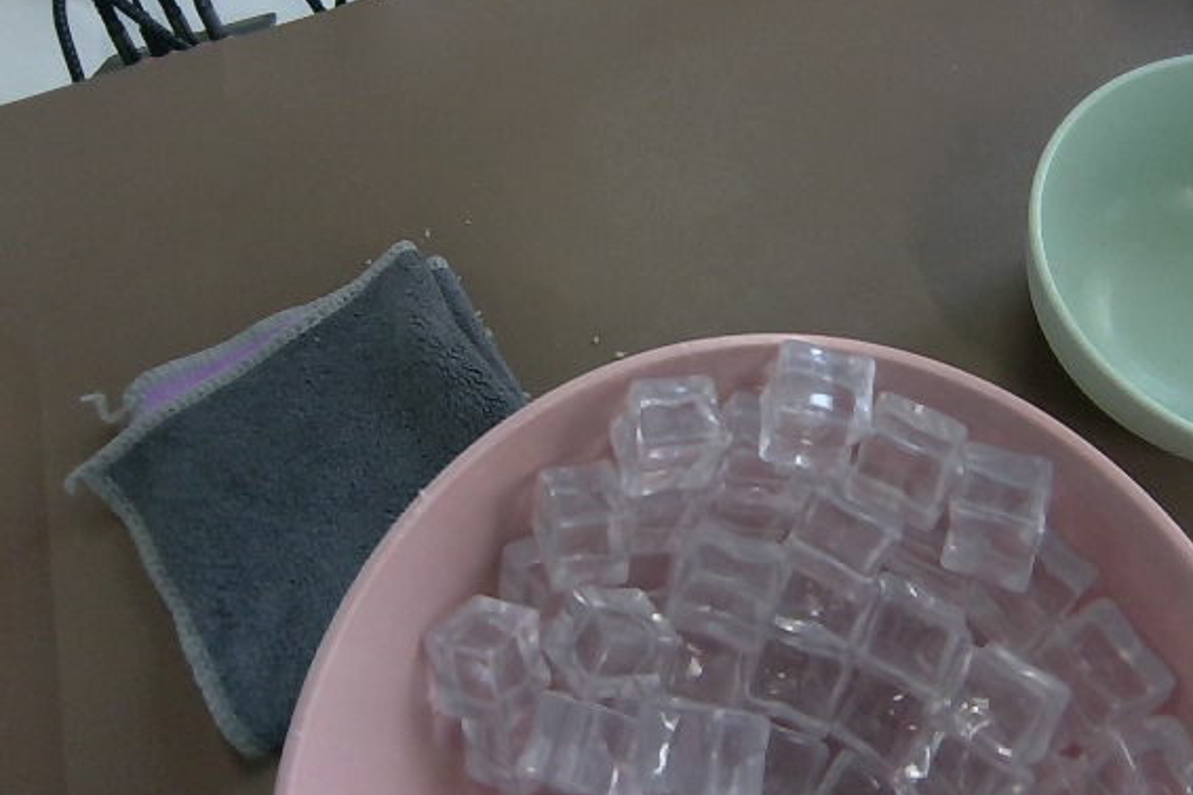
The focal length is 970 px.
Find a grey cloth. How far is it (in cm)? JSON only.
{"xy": [268, 454], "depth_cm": 31.5}
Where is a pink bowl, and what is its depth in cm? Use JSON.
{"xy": [367, 764], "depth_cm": 21.7}
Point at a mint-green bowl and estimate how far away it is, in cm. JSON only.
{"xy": [1187, 258], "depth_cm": 32.1}
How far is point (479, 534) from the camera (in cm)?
23.5
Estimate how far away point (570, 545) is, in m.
0.245
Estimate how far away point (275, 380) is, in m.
0.326
